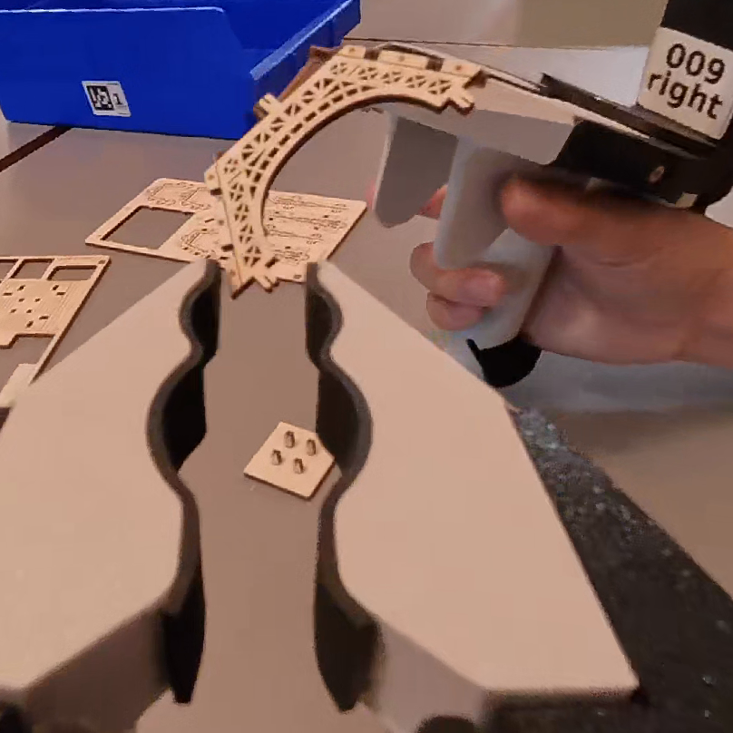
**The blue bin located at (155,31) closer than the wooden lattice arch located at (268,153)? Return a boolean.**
false

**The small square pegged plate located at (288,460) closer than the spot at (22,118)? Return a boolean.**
true

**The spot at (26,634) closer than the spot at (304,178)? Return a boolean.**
true

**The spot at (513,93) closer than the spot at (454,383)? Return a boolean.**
false

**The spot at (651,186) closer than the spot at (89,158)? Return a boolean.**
true

